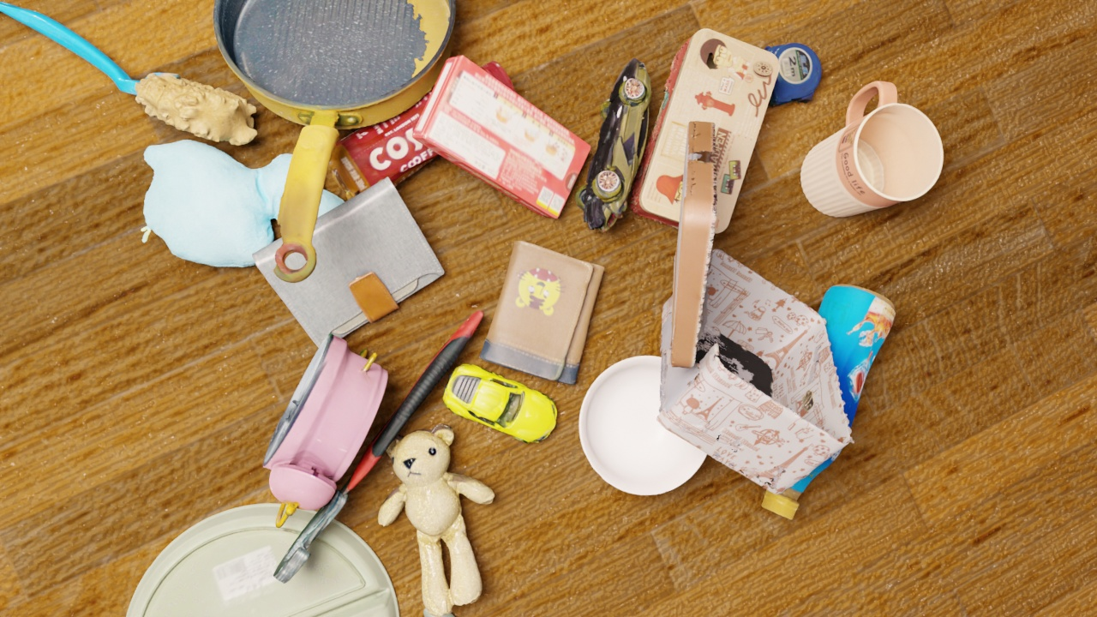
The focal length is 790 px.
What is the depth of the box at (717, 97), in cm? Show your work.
Opposite edges: (734, 39), (674, 226)
Actual size: about 18.0 cm
Apparent size = sqrt((734 - 674)^2 + (226 - 39)^2) = 196 px
Distance = focal length * actual size / apparent size = 790 * 18.0 / 196 = 72.6 cm
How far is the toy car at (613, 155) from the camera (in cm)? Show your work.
Opposite edges: (641, 61), (591, 229)
Actual size: about 15.7 cm
Apparent size = sqrt((641 - 591)^2 + (229 - 61)^2) = 175 px
Distance = focal length * actual size / apparent size = 790 * 15.7 / 175 = 70.9 cm
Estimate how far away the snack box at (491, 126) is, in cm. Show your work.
Opposite edges: (431, 92), (573, 185)
Actual size: about 14.6 cm
Apparent size = sqrt((573 - 431)^2 + (185 - 92)^2) = 170 px
Distance = focal length * actual size / apparent size = 790 * 14.6 / 170 = 67.8 cm
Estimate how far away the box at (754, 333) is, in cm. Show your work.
Opposite edges: (691, 125), (782, 493)
Actual size: about 30.3 cm
Apparent size = sqrt((782 - 691)^2 + (493 - 125)^2) = 379 px
Distance = focal length * actual size / apparent size = 790 * 30.3 / 379 = 63.2 cm
